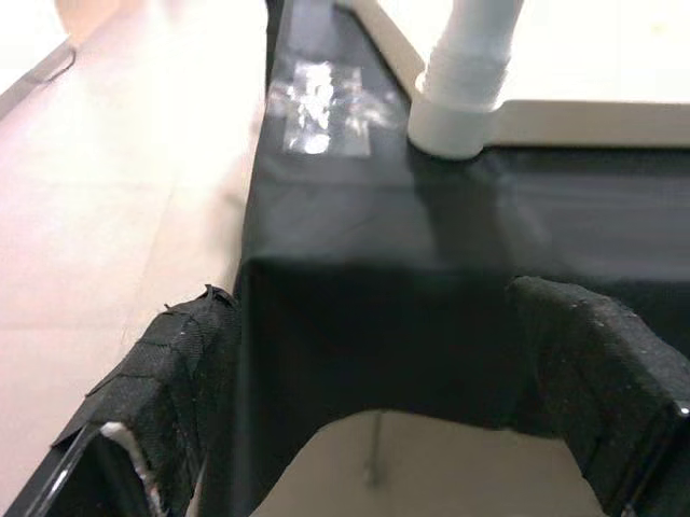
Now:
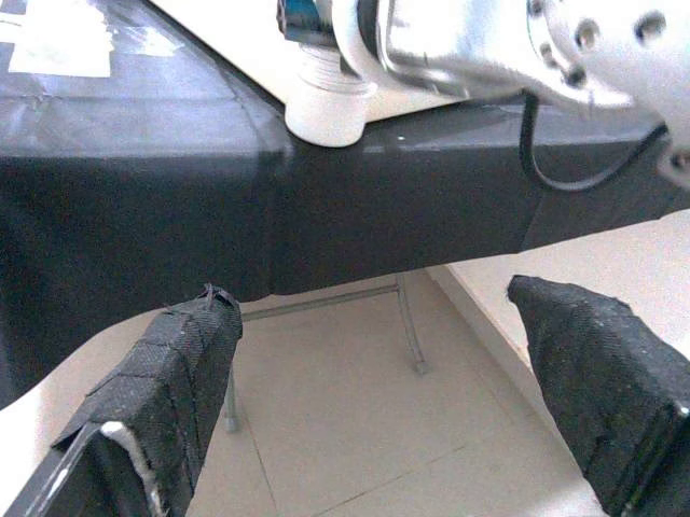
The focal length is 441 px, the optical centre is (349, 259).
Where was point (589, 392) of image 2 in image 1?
on the gripper
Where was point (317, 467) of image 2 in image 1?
out of view
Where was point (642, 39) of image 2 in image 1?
out of view
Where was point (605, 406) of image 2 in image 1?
on the gripper
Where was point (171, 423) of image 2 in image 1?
on the gripper
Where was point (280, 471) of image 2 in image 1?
out of view
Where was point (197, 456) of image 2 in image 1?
on the gripper
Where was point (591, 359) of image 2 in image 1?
on the gripper
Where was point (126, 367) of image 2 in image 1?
on the gripper
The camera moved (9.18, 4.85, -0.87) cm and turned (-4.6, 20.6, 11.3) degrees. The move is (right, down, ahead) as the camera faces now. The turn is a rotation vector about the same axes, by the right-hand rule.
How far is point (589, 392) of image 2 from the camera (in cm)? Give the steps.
Match in image 1: it moves with the camera, so can't triangulate
Estimated depth ≈ 7.4 cm
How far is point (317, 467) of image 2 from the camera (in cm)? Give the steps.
Match in image 1: out of view, so can't triangulate
Estimated depth ≈ 81.7 cm
